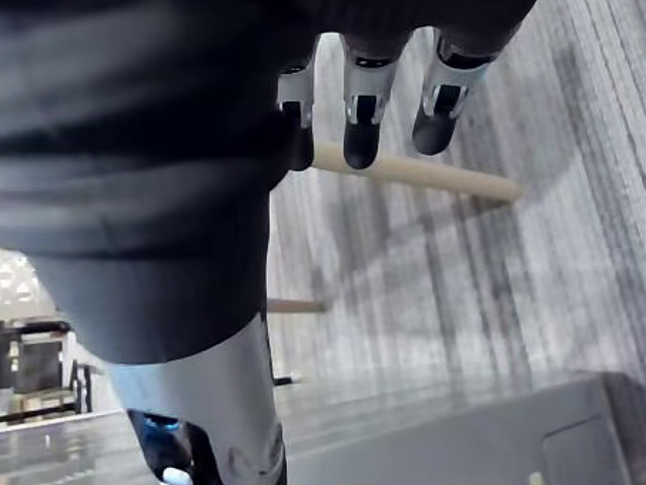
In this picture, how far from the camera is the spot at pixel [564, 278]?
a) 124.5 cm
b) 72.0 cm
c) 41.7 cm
c)
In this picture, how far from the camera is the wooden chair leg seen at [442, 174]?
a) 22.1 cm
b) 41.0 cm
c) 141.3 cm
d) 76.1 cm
b)
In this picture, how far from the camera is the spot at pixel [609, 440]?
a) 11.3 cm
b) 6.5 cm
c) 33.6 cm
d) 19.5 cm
c)
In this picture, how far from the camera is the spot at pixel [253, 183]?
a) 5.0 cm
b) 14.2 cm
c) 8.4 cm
a)
